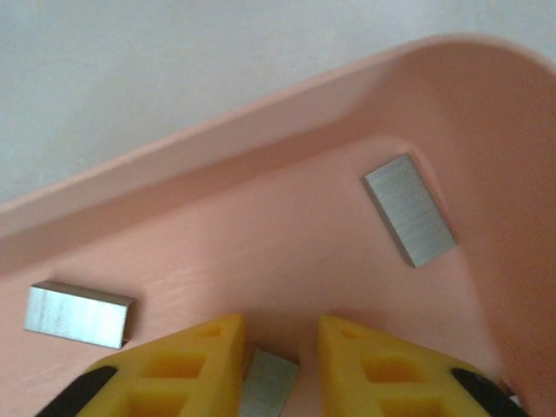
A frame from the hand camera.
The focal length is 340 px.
1. Lateral offset direction of the tray at <218, 156> relative to the TCP: left or right?
Left, as far as I can tell.
2. Which way, up or down in its own camera frame, should the end effector shift to point directly at the tray at <218, 156>?
Up.
